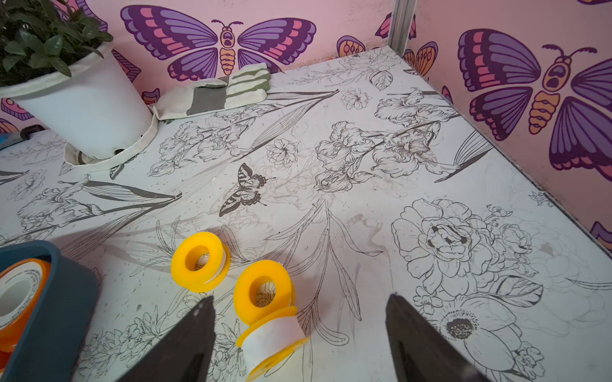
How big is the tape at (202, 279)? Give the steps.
True span ≈ 6.3 cm
Edges: (180, 244), (220, 281)
Span in the image = √((220 - 180)² + (281 - 244)²) = 54 px
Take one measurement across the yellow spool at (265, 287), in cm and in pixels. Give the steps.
True span ≈ 5.8 cm
Edges: (234, 304), (289, 275)
Span in the image = √((289 - 234)² + (304 - 275)²) = 62 px
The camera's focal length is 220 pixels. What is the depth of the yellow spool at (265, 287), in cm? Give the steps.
Depth = focal length · true span / span in the image = 220 · 5.8 / 62 = 20.6 cm
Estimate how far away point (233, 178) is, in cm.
33.3
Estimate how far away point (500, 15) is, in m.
0.31
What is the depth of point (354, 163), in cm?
32.0
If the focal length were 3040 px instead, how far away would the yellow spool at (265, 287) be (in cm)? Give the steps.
Depth = focal length · true span / span in the image = 3040 · 5.8 / 62 = 284.4 cm
